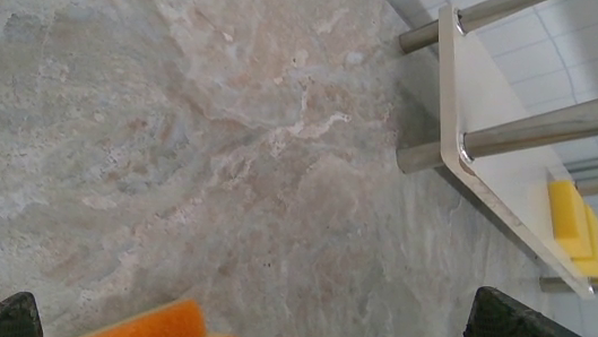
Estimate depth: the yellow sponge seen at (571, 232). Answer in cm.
From where the picture was taken, the yellow sponge seen at (571, 232) is about 56.5 cm away.
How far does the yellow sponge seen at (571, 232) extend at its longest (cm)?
The overall length of the yellow sponge seen at (571, 232) works out to 10.4 cm.
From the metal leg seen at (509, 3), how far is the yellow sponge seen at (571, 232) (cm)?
The vector from the metal leg seen at (509, 3) to the yellow sponge seen at (571, 232) has a length of 32.0 cm.
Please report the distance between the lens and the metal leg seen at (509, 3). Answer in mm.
In camera coordinates, the metal leg seen at (509, 3) has a depth of 438 mm.
